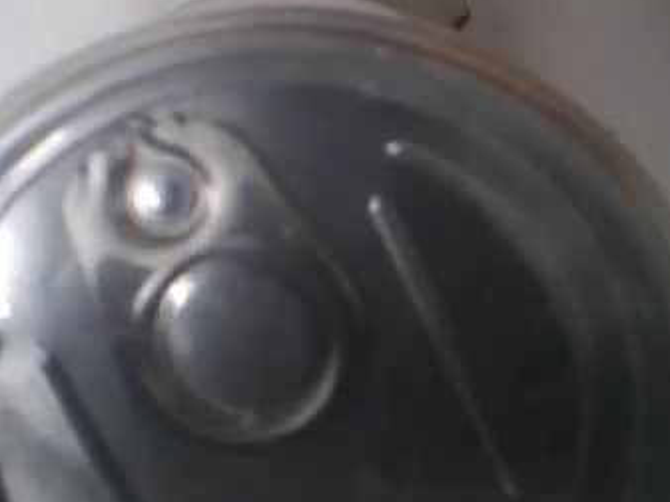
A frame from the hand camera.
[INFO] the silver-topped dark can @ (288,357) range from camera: 8 cm
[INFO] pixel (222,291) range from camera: 8 cm
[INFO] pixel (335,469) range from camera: 9 cm
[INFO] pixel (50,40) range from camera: 19 cm
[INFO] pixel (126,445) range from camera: 9 cm
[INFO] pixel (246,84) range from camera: 8 cm
